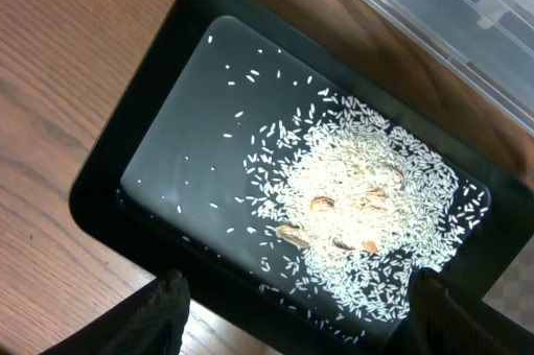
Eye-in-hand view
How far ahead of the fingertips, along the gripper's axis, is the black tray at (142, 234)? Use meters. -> 0.139 meters from the fingertips.
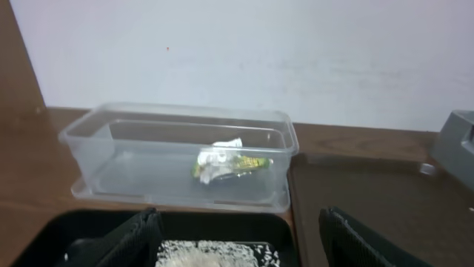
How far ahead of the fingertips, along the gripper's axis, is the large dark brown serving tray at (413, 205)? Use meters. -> 0.213 meters from the fingertips.
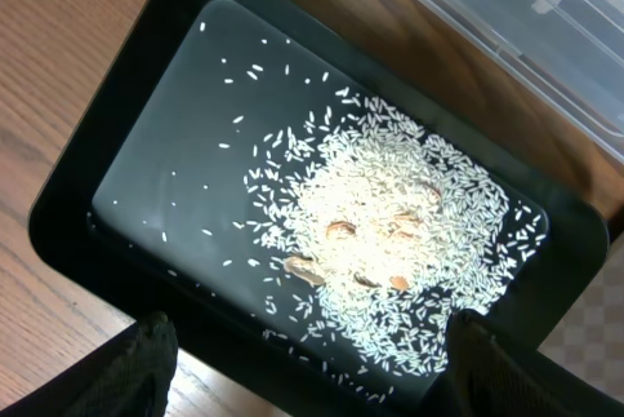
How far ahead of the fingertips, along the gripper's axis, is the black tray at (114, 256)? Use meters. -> 0.145 meters from the fingertips.
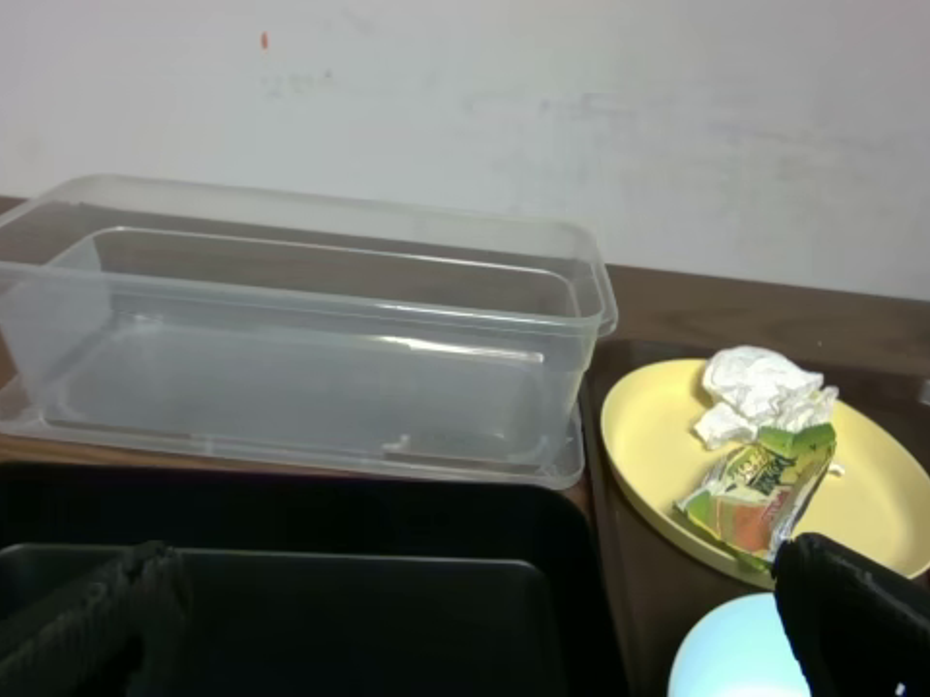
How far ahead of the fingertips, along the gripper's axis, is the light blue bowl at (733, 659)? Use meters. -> 0.093 meters from the fingertips.
